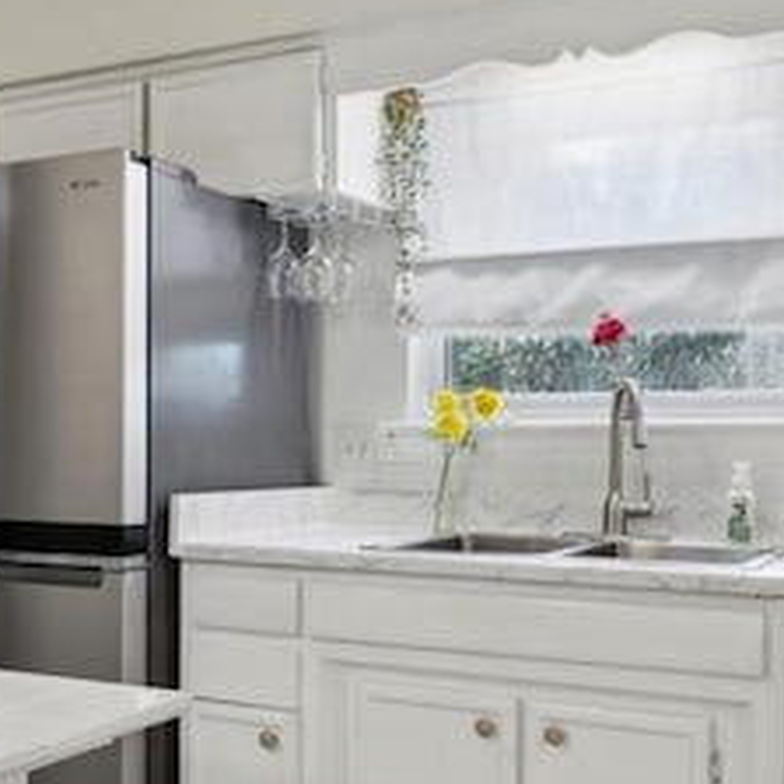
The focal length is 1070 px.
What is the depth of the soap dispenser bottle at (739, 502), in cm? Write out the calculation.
Endpoints: (741, 461), (741, 544)
Physical size ≈ 18.5 cm
Apparent size = 544 - 461 = 83 px
Depth = focal length × physical size / apparent size = 1070 × 18.5 / 83 = 238.5 cm
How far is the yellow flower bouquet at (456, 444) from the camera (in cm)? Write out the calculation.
Endpoints: (492, 387), (433, 533)
Physical size ≈ 38.7 cm
Apparent size = √((492 - 433)² + (533 - 387)²) = 157 px
Depth = focal length × physical size / apparent size = 1070 × 38.7 / 157 = 263.8 cm
